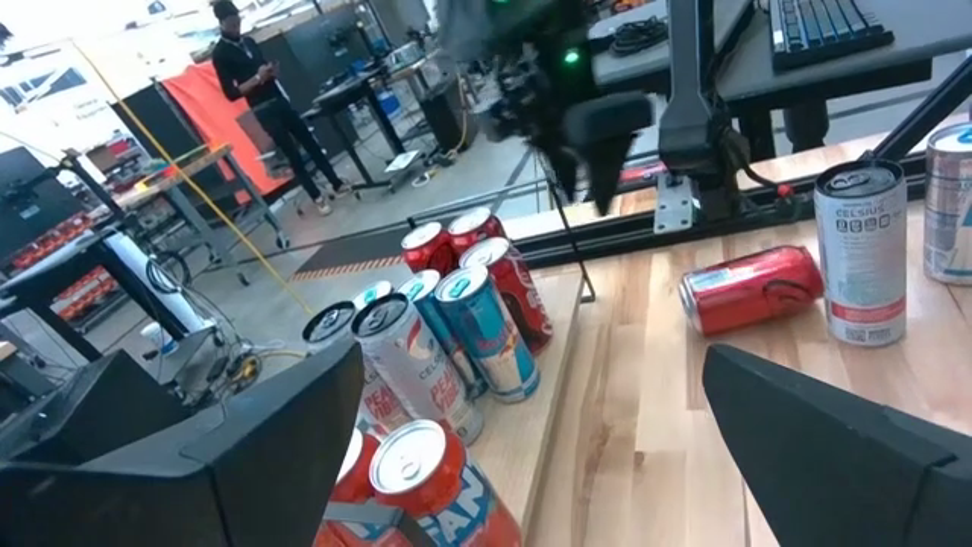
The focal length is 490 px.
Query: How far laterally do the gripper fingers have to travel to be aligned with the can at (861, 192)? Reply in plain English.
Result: About 26.3 centimeters to the right.
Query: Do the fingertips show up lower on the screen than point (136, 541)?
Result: No.
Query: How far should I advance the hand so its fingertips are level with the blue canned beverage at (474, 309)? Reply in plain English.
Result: Around 29.6 centimeters forward.
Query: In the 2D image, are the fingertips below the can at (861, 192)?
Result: Yes.
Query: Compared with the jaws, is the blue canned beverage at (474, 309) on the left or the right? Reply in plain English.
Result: Pretty sure it's left.
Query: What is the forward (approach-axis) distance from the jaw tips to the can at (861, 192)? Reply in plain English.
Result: Around 26.4 centimeters forward.
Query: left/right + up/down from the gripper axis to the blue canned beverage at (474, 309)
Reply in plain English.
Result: It's 2.5 centimeters to the left and 11.6 centimeters down in the gripper's frame.
